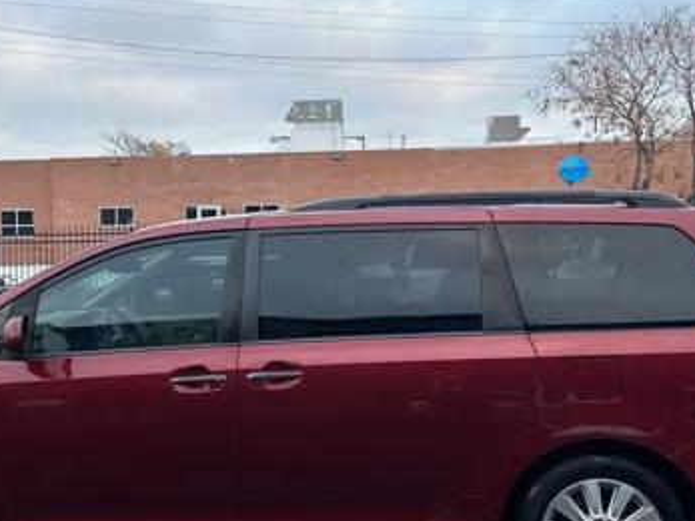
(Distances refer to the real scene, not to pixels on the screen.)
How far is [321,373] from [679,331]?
157 centimetres

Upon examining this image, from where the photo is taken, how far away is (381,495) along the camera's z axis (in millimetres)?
4280

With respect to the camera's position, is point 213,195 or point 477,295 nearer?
point 477,295

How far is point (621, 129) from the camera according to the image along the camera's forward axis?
2957cm

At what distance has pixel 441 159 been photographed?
38.0 meters

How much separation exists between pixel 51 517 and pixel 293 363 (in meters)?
1.33

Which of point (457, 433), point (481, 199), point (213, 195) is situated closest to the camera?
point (457, 433)

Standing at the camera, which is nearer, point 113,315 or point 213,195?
point 113,315

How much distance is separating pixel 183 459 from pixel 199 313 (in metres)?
0.66

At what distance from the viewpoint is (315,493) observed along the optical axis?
430 centimetres

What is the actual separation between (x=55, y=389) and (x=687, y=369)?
277 cm

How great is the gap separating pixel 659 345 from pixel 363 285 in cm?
131

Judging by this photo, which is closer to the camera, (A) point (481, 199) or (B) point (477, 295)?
(B) point (477, 295)

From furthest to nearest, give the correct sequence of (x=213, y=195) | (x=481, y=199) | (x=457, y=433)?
1. (x=213, y=195)
2. (x=481, y=199)
3. (x=457, y=433)

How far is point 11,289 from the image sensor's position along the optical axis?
4622mm

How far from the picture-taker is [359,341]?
4.32 meters

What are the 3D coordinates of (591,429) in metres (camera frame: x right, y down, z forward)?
(1.04, 0.72, 4.21)

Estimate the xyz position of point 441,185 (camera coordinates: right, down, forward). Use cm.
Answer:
(363, -291, 3793)

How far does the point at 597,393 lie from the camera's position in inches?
166

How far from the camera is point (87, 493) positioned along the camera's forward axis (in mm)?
4369

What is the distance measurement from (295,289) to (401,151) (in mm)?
34087

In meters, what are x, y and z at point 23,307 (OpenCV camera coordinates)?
(-1.53, 0.22, 4.56)

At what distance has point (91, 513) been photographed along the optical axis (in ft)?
14.4
